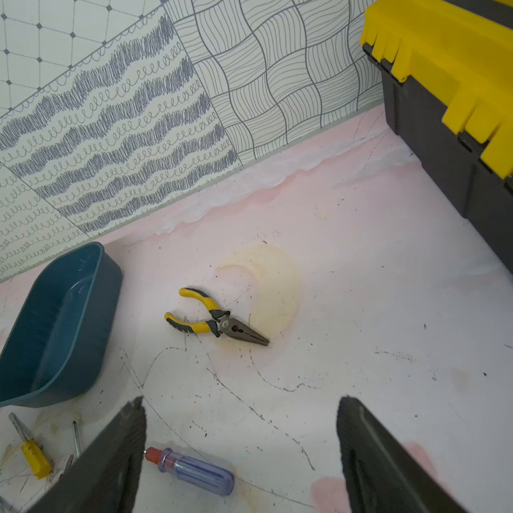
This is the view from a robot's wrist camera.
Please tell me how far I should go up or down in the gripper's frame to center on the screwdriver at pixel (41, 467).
down: 29 cm
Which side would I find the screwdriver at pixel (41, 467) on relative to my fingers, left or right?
left
